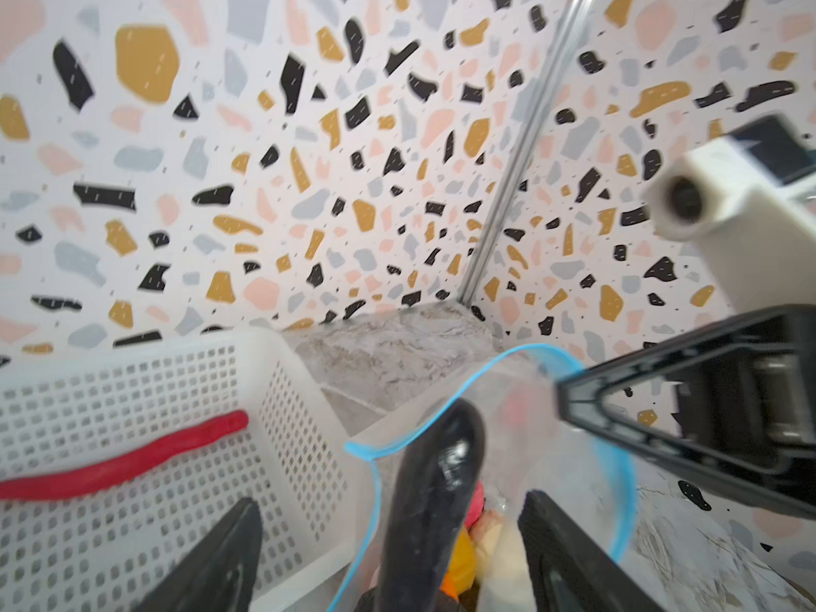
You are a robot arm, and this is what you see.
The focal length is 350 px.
In the frame, the chili relative to the eggplant is on the left.
Pushing the eggplant to the chili moves it, in depth from the camera, farther
